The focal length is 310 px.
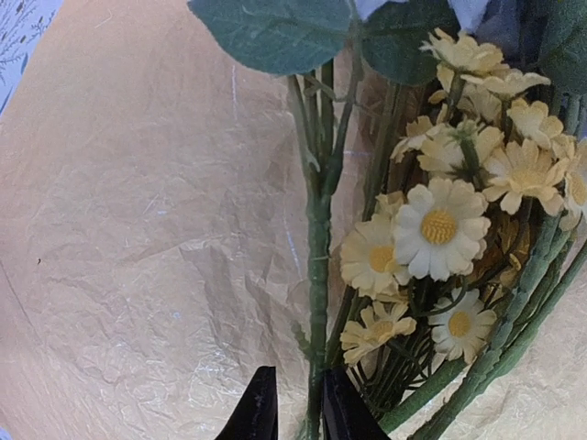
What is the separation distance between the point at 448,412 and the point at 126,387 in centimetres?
15.3

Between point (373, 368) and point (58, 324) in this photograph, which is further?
point (58, 324)

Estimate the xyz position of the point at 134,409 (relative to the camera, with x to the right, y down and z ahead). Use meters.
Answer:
(-0.089, 0.105, 0.134)

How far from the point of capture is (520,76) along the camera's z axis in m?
0.05

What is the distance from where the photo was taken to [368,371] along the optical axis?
0.324ft

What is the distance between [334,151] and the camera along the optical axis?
0.10 m

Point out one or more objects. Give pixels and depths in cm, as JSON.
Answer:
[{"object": "single green stem", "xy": [318, 276], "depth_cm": 10.4}]

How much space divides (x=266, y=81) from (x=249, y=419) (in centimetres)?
11.8

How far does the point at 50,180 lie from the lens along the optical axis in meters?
0.15

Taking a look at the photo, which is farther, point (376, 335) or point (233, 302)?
point (233, 302)

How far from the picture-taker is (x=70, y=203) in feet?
0.47

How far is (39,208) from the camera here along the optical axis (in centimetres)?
15.0

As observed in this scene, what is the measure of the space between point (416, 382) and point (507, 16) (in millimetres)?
116

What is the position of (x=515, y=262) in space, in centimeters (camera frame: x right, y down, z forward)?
(5.9, 1.2, 6.8)

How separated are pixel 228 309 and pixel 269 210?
44 mm

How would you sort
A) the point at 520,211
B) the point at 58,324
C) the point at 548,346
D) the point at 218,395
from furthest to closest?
the point at 58,324, the point at 218,395, the point at 548,346, the point at 520,211

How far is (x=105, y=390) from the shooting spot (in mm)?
138

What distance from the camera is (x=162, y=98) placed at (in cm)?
13.1
